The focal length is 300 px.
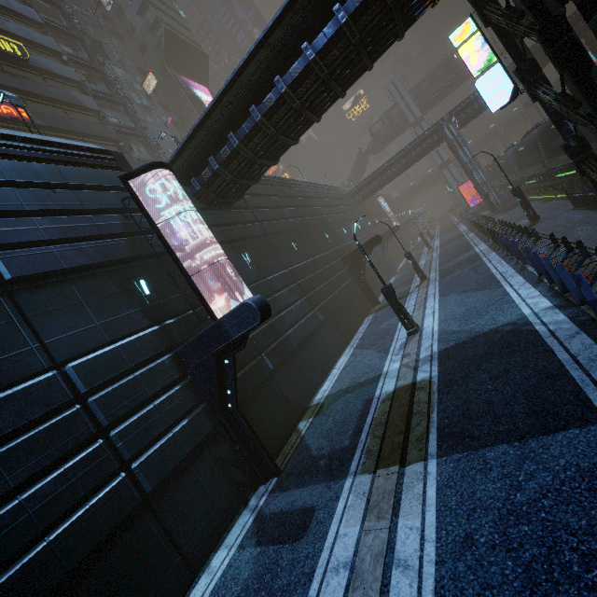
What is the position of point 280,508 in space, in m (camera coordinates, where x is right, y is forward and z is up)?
(-0.46, 7.62, -5.37)

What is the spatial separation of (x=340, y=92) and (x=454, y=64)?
5567 centimetres

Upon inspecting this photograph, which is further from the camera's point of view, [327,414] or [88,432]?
[327,414]

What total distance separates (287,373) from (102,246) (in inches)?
331

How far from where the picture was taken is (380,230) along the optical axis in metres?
43.5

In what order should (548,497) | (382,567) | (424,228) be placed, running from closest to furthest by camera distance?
(548,497) → (382,567) → (424,228)

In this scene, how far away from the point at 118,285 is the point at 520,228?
1764 cm

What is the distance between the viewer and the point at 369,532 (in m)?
5.40

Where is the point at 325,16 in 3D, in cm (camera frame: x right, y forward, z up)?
(85, 957, 905)

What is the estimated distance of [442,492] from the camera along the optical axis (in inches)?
208

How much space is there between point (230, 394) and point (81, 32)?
43.3m

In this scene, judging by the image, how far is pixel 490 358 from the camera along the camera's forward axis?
816cm

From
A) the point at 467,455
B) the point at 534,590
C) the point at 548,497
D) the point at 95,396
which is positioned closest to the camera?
the point at 534,590

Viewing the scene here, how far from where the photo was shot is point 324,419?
430 inches

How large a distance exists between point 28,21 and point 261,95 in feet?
98.8

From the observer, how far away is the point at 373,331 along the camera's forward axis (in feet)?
59.1

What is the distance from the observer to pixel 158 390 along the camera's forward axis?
8320 mm

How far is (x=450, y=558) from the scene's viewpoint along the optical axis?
4.25 metres

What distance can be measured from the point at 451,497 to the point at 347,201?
35225 millimetres

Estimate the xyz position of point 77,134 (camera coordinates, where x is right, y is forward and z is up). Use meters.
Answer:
(-17.21, 23.28, 12.77)

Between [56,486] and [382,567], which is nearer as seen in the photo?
[382,567]

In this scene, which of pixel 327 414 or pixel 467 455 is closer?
pixel 467 455

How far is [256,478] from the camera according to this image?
9164 mm
